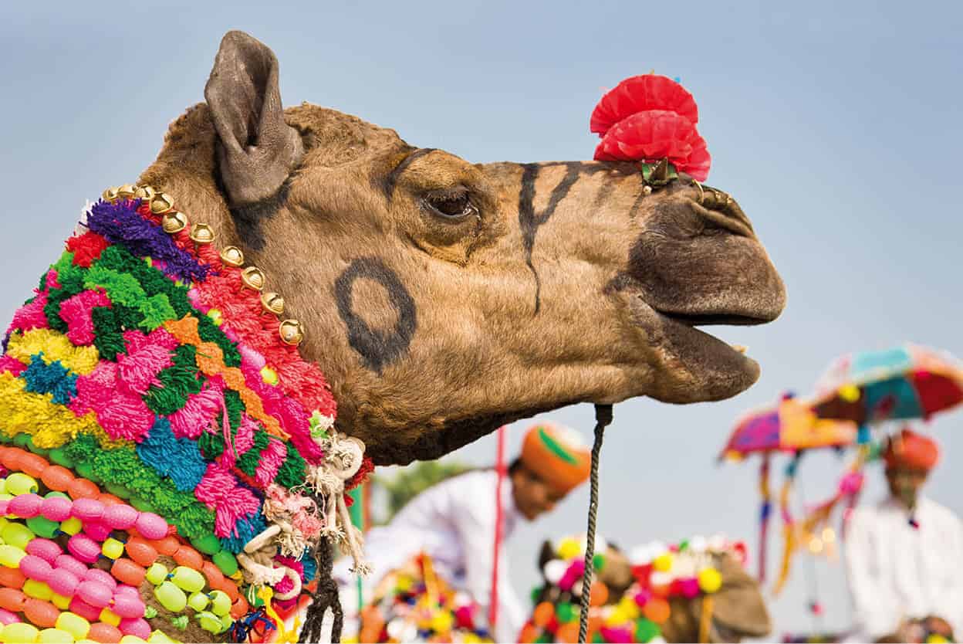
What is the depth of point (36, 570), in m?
2.699
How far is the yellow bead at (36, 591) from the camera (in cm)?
272.5
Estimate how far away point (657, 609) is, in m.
8.297
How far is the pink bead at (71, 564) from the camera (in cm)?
271.9
